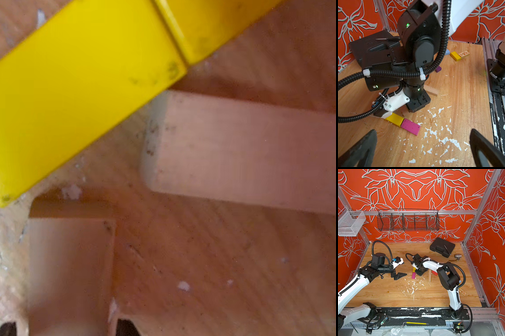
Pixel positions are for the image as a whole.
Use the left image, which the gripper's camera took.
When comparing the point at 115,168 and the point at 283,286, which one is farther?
the point at 283,286

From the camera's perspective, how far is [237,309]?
119 mm

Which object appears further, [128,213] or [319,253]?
[319,253]

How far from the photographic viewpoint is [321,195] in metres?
0.097

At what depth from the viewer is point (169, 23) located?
72mm

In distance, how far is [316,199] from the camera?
9.7cm

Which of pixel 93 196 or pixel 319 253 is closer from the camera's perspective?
pixel 93 196

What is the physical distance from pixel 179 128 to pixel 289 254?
0.211ft

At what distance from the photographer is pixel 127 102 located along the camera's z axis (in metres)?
0.073

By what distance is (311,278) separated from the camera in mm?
124

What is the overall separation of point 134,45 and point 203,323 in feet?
0.306

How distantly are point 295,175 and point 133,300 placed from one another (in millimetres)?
61

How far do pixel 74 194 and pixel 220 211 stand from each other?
0.047 m

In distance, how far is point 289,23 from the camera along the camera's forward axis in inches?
3.79

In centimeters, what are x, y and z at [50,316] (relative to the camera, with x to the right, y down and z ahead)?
(-3.3, 4.0, 8.0)

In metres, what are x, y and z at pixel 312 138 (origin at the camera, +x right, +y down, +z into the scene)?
(0.034, -0.007, 0.091)

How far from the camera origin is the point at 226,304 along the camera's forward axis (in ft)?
0.384
